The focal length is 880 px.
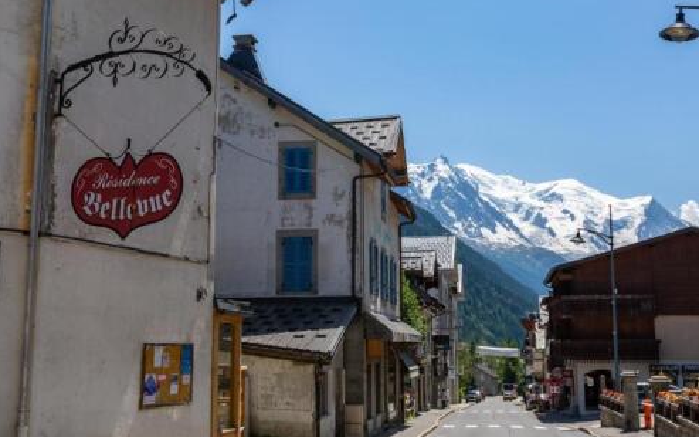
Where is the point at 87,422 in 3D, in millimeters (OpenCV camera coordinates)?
(-3781, 2931, 12622)

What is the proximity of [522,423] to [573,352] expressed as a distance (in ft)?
38.5

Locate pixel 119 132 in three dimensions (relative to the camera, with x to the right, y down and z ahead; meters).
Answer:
(-3.61, -1.35, 13.68)

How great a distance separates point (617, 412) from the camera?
35250 millimetres

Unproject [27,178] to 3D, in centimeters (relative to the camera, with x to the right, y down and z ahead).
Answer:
(-441, -55, 1194)

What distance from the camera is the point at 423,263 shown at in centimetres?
5839

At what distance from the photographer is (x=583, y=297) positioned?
55.7 metres

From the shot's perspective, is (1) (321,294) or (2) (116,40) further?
(1) (321,294)

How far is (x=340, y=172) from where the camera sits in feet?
87.9

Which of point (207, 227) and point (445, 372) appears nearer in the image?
point (207, 227)

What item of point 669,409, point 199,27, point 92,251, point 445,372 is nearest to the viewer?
point 92,251

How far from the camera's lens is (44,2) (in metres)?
12.3

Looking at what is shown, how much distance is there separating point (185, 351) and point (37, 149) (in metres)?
4.69

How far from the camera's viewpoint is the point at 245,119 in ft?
89.6

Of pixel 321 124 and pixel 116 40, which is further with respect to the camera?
pixel 321 124

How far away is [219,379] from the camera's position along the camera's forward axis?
17.4 m

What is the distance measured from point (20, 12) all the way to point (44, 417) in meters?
5.58

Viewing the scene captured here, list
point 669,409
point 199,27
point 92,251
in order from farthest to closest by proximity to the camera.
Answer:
point 669,409 > point 199,27 > point 92,251

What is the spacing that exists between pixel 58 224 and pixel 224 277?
14820mm

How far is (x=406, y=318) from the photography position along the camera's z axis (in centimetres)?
3979

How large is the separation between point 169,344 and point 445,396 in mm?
57702

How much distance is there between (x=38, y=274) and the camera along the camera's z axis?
1188cm

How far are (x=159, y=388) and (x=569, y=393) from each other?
169ft
